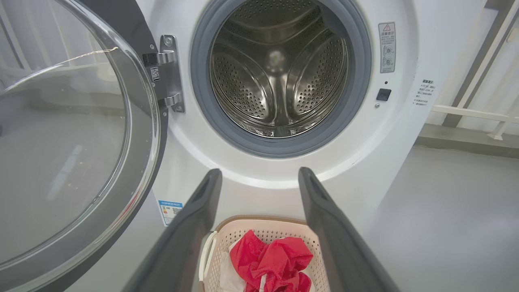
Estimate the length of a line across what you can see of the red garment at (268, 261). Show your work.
True size ≈ 19.6 cm
Endpoints: (231, 261), (309, 261)
Size in pixels = 309 - 231 = 78 px
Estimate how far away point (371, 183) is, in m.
0.487
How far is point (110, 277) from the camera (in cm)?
50.3
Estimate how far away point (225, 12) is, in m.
0.360
